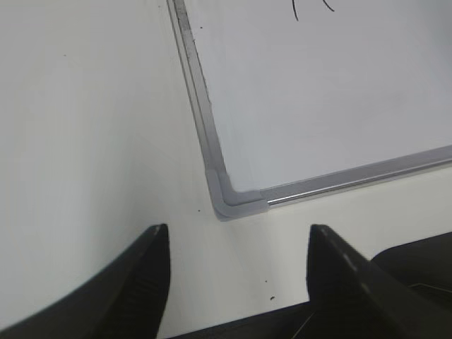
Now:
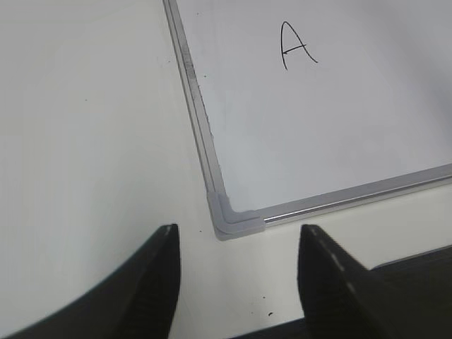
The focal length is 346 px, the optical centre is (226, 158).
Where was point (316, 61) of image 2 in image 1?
[332, 9]
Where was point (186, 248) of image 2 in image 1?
[183, 231]
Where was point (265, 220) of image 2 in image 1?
[268, 202]
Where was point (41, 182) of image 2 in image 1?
[22, 155]
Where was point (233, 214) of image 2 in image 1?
[234, 195]
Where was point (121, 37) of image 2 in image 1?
out of view
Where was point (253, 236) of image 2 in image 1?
[255, 220]
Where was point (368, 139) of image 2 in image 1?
[387, 109]
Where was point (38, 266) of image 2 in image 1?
[27, 249]
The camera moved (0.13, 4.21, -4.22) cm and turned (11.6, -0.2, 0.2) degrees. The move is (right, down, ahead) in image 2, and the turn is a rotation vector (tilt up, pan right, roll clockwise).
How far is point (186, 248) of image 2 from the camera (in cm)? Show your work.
Same point in image 1: (183, 231)
Lens distortion: small
Corrected for the turn = (183, 231) rotated by (-11.6, 0.2, -0.2) degrees = (182, 309)
Shift in y = 309 − 248 = 61 px
Pixels from centre = 309 − 158 = 151 px
Depth = (focal length × move down − pixels from centre × move ahead) / shift = (346 × 4.21 − 151 × (-4.22)) / 61 = (1456.66 − (-637.22)) / 61 = 2093.88 / 61 = 34.3 cm
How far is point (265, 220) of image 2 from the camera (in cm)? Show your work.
Same point in image 1: (268, 202)
Lens distortion: small
Corrected for the turn = (268, 202) rotated by (-11.6, 0.2, -0.2) degrees = (272, 276)
Shift in y = 276 − 220 = 56 px
Pixels from centre = 276 − 158 = 118 px
Depth = (focal length × move down − pixels from centre × move ahead) / shift = (346 × 4.21 − 118 × (-4.22)) / 56 = (1456.66 − (-497.96)) / 56 = 1954.62 / 56 = 34.9 cm
